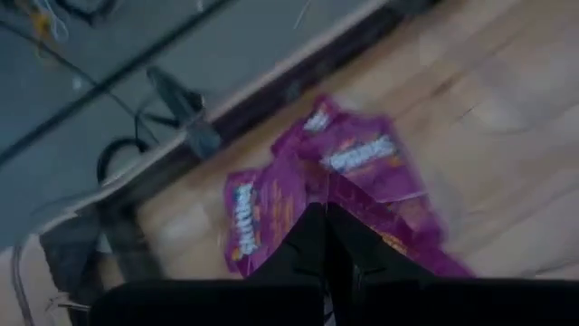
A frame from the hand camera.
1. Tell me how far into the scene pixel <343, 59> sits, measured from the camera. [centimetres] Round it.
26 centimetres.
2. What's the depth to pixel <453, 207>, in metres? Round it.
0.22 metres.
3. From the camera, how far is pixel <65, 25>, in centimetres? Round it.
149 centimetres.
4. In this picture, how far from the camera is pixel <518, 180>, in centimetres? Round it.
21 centimetres.
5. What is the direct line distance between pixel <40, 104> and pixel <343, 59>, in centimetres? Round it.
174 centimetres.
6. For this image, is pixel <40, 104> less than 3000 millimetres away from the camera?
Yes.
